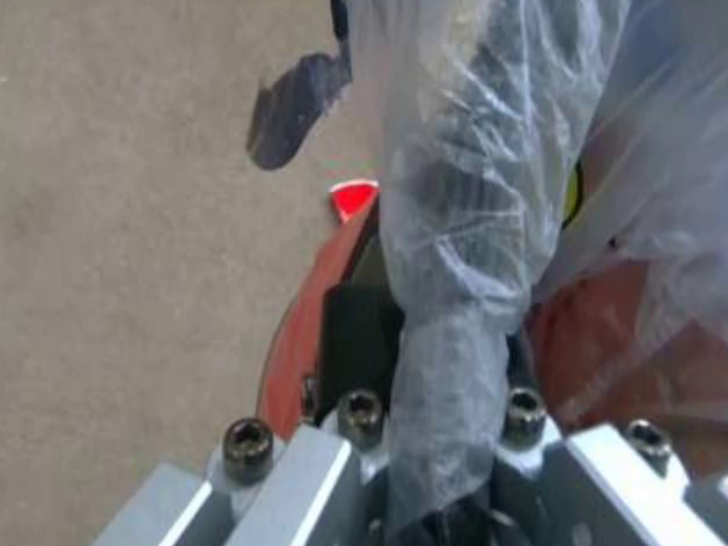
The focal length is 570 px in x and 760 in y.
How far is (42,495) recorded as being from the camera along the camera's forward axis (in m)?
0.451

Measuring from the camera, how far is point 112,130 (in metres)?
0.612

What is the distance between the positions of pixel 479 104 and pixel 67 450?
483 mm

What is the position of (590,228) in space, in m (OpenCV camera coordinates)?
(0.074, -0.011, 0.186)

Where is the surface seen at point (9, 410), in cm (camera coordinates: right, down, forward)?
(-29.8, 8.7, 46.6)

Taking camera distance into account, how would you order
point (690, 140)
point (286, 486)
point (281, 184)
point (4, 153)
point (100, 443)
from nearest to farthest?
point (286, 486) < point (690, 140) < point (100, 443) < point (4, 153) < point (281, 184)

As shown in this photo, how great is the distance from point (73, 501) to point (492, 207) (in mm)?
471

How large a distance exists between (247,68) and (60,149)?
24.3cm

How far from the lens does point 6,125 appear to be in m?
0.566

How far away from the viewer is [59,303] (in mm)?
517

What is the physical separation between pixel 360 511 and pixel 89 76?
2.128ft

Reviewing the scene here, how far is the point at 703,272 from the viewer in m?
0.192

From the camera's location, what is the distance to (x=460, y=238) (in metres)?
0.096

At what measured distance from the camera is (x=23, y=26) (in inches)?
24.46

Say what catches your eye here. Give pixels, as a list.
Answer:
- red bin wall [307,323]

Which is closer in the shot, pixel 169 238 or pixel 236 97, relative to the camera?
pixel 169 238

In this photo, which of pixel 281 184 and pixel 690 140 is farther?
pixel 281 184

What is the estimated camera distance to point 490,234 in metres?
0.096
